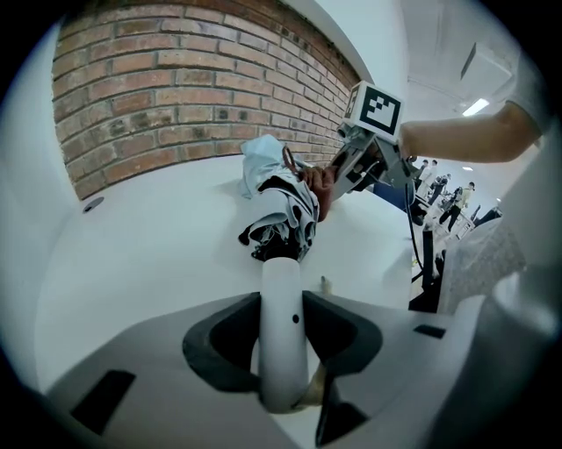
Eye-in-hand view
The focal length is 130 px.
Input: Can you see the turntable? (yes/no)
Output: No
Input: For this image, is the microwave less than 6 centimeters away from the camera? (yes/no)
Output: I can't spot any microwave.
